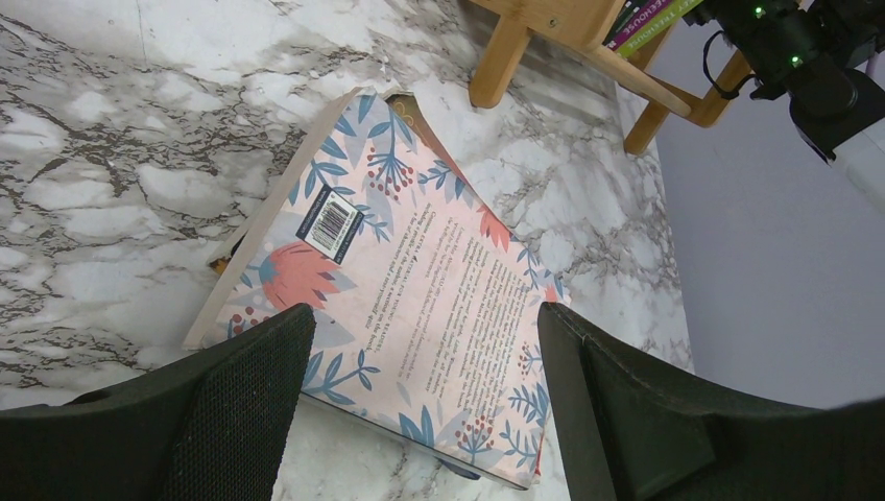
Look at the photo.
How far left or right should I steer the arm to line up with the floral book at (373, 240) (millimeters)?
left by 25 millimeters
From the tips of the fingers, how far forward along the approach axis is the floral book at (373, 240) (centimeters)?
approximately 5.4 centimeters
